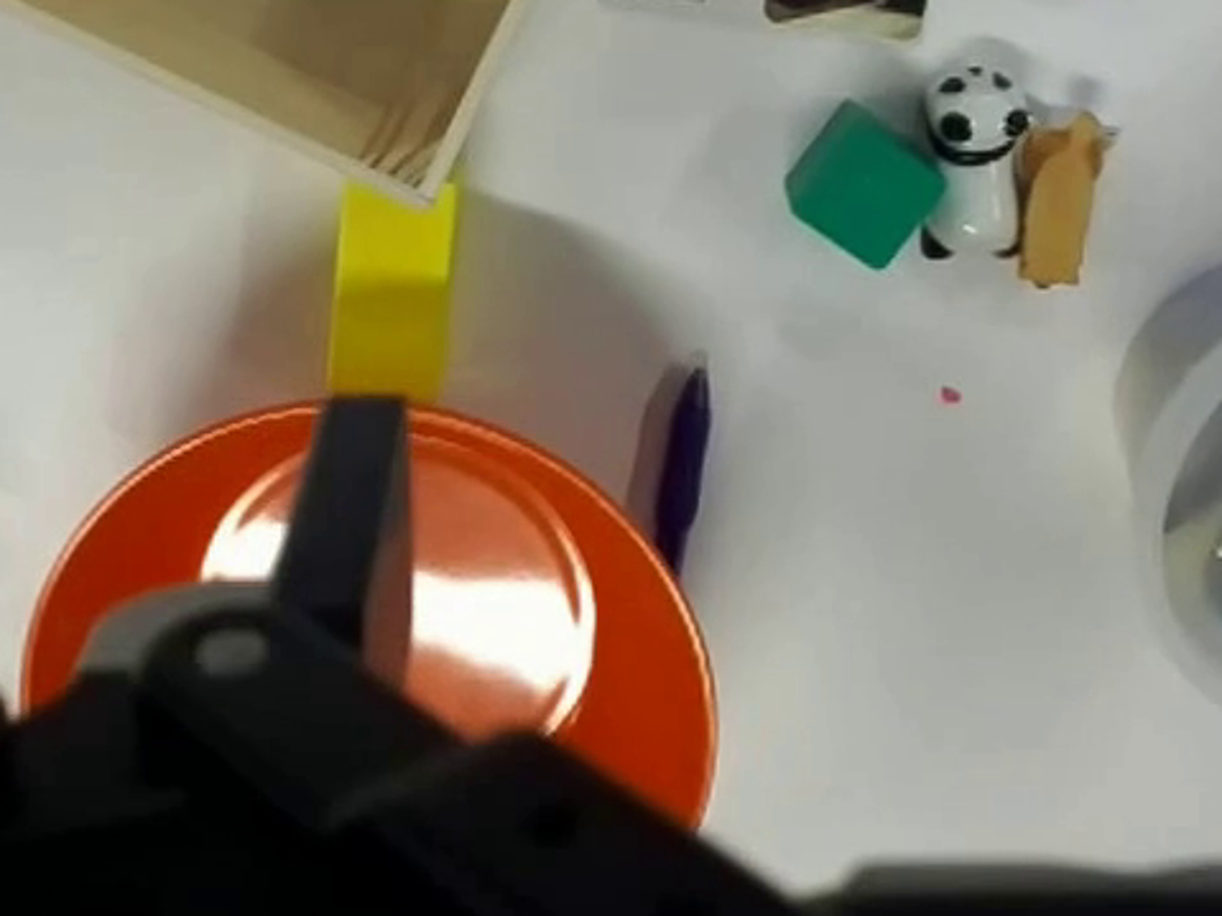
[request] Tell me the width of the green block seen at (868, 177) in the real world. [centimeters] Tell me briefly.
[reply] The true width of the green block seen at (868, 177) is 3.6cm.
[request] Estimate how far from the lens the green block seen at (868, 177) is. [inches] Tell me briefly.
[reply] The green block seen at (868, 177) sits 18.8in from the camera.
